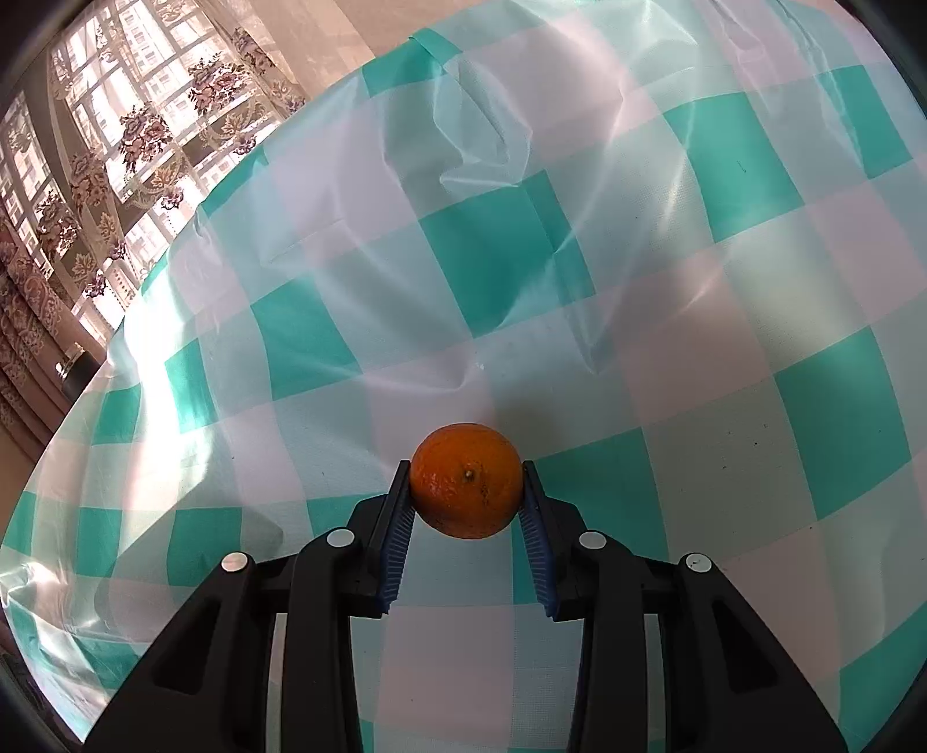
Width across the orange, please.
About 3.6 centimetres.
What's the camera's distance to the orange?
About 10.6 centimetres.
